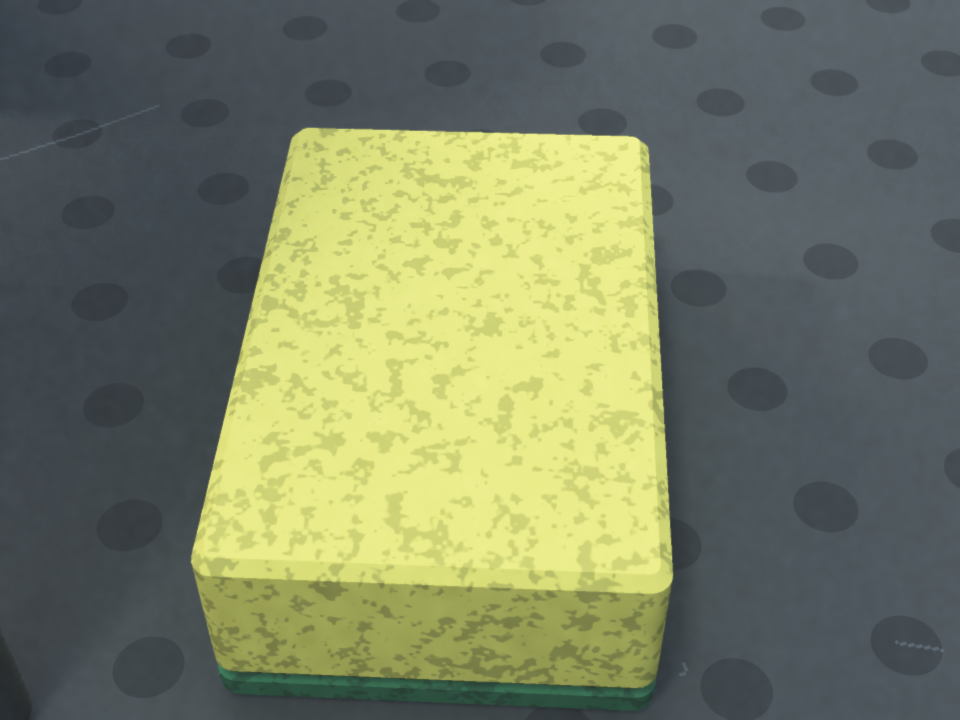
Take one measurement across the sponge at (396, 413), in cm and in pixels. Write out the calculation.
Physical span ≈ 7.1 cm
Opposite edges: (227, 406), (663, 425)
Apparent span = √((663 − 227)² + (425 − 406)²) = 436 px
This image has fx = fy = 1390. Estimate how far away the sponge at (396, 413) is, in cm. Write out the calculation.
Distance from the camera = focal length × physical span ÷ apparent span = 1390 × 7.1 ÷ 436 = 22.6 cm
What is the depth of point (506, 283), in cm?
24.7
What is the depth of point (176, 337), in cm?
28.9
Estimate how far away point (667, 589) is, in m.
0.20
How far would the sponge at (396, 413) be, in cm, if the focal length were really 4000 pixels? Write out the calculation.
Distance from the camera = focal length × physical span ÷ apparent span = 4000 × 7.1 ÷ 436 = 65.1 cm
